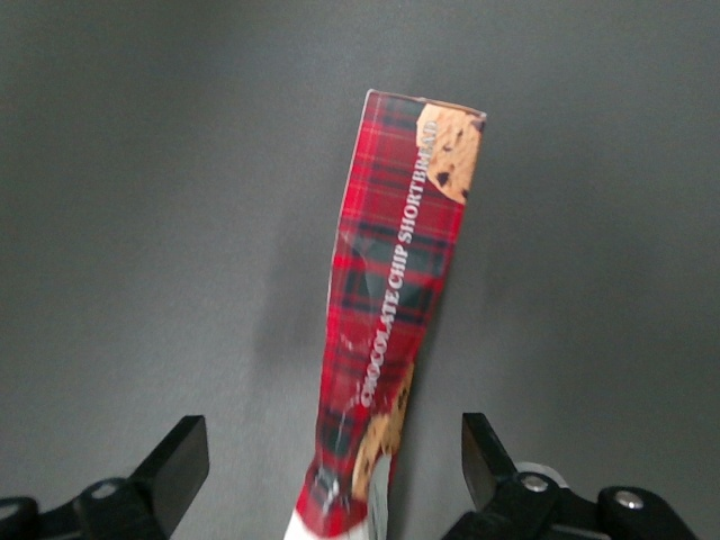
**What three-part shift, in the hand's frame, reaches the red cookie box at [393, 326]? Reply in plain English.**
Looks like 21 millimeters to the right, 42 millimeters up and 25 millimeters back.

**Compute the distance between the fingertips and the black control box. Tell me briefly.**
This photo doesn't show any black control box.

